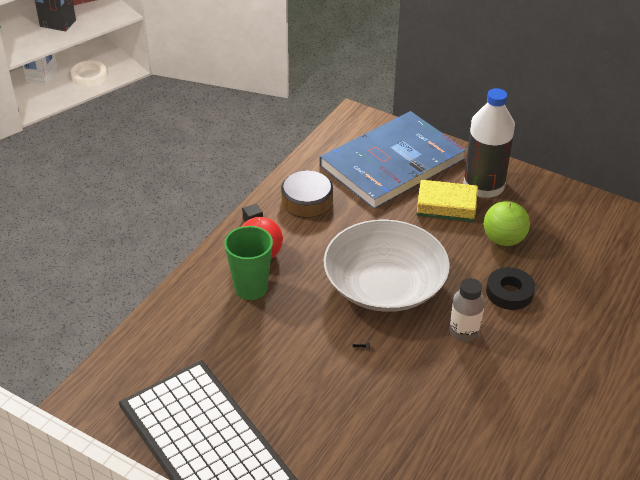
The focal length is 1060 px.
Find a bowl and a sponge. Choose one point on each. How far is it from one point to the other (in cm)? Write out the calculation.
Bowl: pixel (386, 265), depth ≈ 163.2 cm
Sponge: pixel (447, 200), depth ≈ 170.7 cm
Gap across the image ≈ 14.6 cm
Depth gap = 170.7 − 163.2 = 7.5 cm
Straight-line distance = √(gap across the image² + depth gap²) = √(14.6² + 7.5²) = 16.4 cm
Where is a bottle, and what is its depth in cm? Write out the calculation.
Location: (490, 146)
Edges: (469, 139), (511, 146)
Size in pixels = √((511 − 469)² + (146 − 139)²) = 43 px
Actual size ≈ 6.7 cm
Distance from the camera = focal length × actual size ÷ size in pixels = 1060 × 6.7 ÷ 43 = 165.2 cm
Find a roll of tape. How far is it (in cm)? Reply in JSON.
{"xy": [506, 296], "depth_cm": 156.5}
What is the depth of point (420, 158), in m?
1.796
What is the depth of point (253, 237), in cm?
156.8
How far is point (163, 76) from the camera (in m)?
3.266
